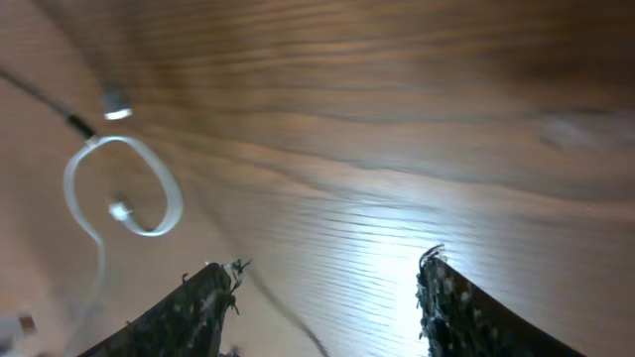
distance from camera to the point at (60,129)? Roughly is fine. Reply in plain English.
The camera sees the point at (60,129) at a depth of 33 cm.

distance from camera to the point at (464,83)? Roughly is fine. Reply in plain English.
The camera sees the point at (464,83) at a depth of 15 cm.

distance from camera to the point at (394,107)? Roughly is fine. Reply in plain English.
The camera sees the point at (394,107) at a depth of 17 cm.

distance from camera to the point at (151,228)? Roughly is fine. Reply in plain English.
The camera sees the point at (151,228) at a depth of 30 cm.

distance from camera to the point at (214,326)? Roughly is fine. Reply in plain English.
The camera sees the point at (214,326) at a depth of 9 cm.

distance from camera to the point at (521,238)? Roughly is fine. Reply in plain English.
The camera sees the point at (521,238) at a depth of 15 cm.

